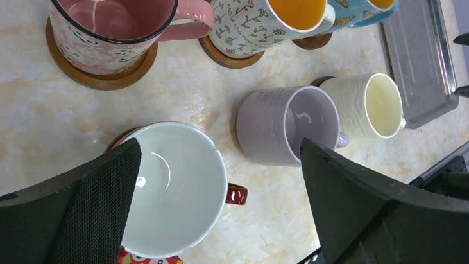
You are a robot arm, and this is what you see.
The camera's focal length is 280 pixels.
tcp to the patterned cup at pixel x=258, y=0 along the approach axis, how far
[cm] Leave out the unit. 15.8
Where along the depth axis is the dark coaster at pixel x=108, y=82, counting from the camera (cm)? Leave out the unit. 28.7
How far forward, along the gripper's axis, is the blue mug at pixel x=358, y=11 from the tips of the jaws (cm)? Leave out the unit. 23.8
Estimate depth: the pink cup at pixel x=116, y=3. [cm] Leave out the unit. 28.7
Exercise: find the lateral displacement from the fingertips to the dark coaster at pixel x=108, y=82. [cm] left 11.6
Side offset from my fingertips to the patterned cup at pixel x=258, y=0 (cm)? right 3.5
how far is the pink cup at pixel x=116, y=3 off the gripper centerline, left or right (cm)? left 10.8
